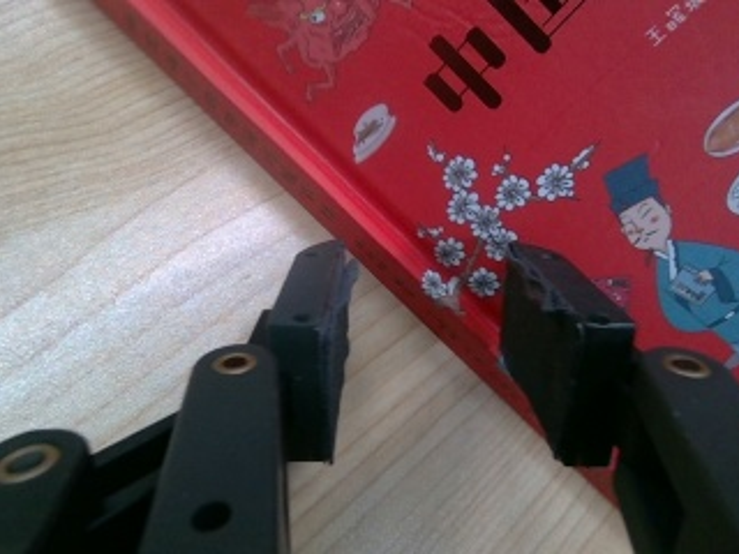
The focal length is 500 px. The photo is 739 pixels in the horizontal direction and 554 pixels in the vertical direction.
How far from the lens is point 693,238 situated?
0.294 ft

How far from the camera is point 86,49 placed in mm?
109

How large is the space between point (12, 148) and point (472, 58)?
8.8 cm

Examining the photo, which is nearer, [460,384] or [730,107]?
[730,107]

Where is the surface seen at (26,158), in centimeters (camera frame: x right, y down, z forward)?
(-6.6, -2.3, 9.7)

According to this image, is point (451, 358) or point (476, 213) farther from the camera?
point (451, 358)

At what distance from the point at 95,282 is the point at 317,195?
0.04 meters

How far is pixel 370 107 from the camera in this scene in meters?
0.10

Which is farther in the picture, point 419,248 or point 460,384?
point 460,384

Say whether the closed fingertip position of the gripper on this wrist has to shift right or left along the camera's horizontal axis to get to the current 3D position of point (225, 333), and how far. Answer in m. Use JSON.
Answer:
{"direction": "left", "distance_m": 0.040}

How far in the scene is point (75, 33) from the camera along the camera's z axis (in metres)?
0.11

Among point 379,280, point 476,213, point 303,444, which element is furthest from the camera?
point 379,280

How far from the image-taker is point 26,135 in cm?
9.8

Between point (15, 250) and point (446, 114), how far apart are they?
8.2 centimetres

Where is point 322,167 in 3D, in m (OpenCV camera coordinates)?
(-0.009, -0.021, 0.098)

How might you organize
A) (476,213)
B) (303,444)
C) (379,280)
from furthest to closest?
(379,280) > (476,213) > (303,444)

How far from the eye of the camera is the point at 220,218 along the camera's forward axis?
109 millimetres

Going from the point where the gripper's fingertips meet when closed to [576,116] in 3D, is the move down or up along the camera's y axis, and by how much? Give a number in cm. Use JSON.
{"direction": "up", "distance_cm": 3.0}

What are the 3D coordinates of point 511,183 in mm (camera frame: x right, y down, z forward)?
(27, -18, 94)

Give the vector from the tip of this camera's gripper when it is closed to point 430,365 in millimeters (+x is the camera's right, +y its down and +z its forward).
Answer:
(3, 19, 7)

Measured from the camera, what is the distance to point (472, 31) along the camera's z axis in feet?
0.29

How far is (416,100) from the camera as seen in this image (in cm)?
9.3

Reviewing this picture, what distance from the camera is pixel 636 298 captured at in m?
0.10

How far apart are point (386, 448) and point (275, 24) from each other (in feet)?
0.29

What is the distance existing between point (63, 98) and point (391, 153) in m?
0.07

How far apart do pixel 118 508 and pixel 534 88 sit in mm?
89

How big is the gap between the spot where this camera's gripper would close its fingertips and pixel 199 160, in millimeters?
56
